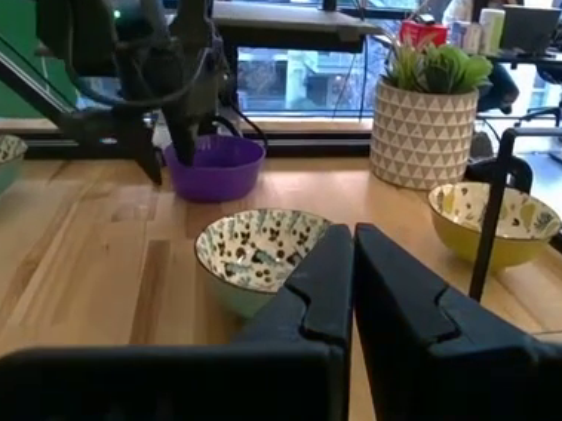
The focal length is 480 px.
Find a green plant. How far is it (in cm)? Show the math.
Position in the image: (430, 68)
Edge pixels: (387, 63), (488, 74)
Span in pixels = √((488 - 387)² + (74 - 63)²) = 102 px
Physical span ≈ 12.7 cm
Distance = focal length × physical span / span in pixels = 480 × 12.7 / 102 = 59.8 cm
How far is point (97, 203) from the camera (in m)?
0.527
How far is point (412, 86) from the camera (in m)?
0.614
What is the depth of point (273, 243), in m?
0.418
